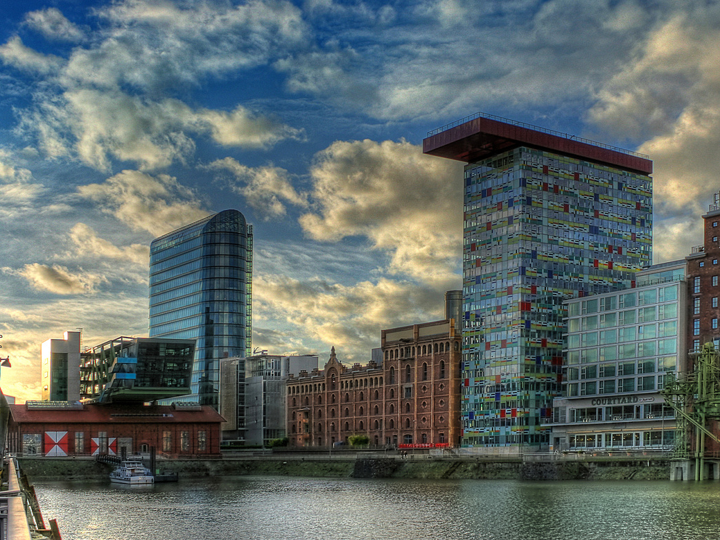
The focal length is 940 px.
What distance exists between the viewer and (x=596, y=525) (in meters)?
55.7

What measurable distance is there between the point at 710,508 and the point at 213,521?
34179 millimetres

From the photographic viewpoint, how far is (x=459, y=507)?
7328 centimetres

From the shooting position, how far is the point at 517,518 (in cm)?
6171

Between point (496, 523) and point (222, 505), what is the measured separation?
29.3 metres

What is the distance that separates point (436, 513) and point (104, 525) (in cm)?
2263

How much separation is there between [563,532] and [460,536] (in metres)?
6.00

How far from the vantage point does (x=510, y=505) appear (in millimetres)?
73623

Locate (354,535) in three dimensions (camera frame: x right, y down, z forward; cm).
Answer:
(-27, 1485, 5301)

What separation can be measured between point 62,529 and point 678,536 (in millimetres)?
36617

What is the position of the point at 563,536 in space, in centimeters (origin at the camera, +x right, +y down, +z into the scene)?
(1094, 1431, 5016)

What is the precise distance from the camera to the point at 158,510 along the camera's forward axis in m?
75.5

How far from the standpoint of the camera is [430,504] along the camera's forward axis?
76.8 meters

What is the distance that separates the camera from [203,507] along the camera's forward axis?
78564mm

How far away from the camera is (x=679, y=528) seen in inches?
2057

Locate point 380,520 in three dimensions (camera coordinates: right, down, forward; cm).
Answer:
(137, 1651, 6224)

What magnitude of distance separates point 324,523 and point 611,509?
68.8 ft

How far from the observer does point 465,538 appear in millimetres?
50831
